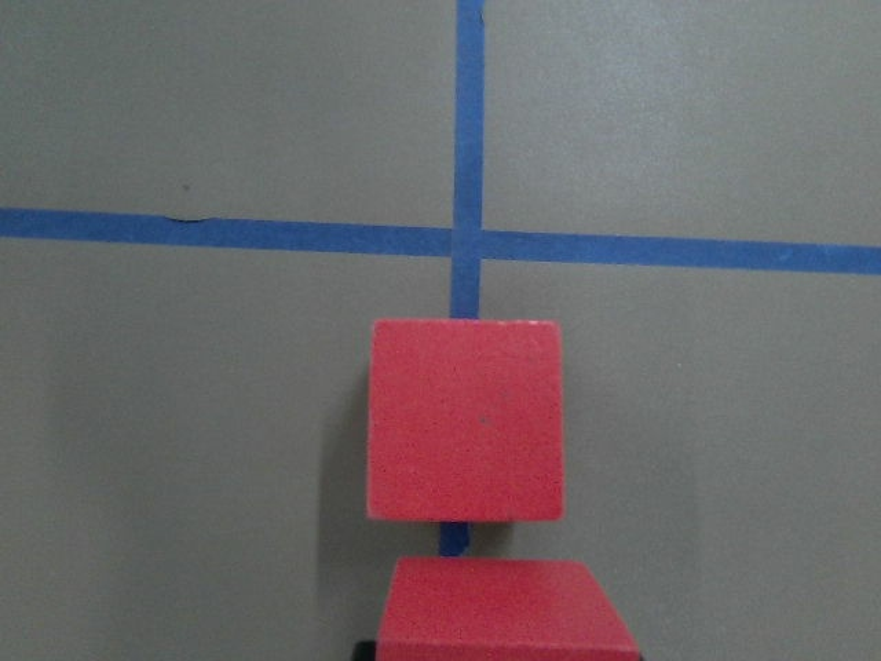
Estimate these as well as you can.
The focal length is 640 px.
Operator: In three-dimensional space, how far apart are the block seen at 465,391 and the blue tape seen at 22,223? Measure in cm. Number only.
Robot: 16.7
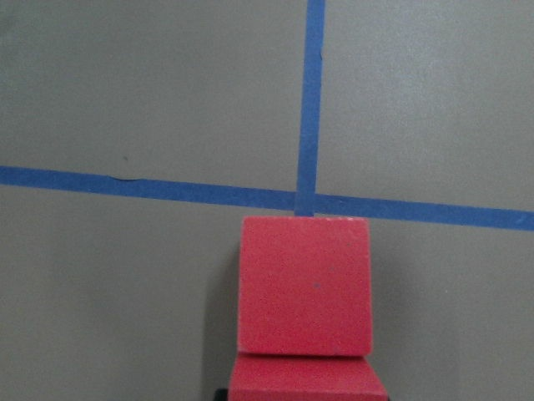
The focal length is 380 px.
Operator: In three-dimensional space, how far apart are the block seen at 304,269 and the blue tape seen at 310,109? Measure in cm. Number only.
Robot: 9.6
